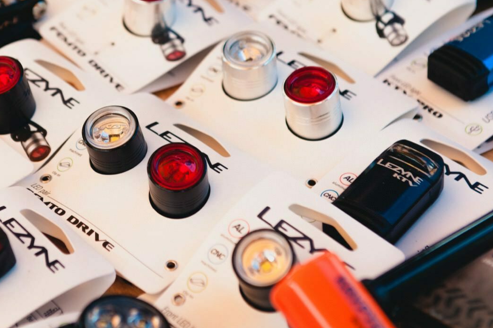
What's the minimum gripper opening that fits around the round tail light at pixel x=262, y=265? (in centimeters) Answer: 3.3 centimetres
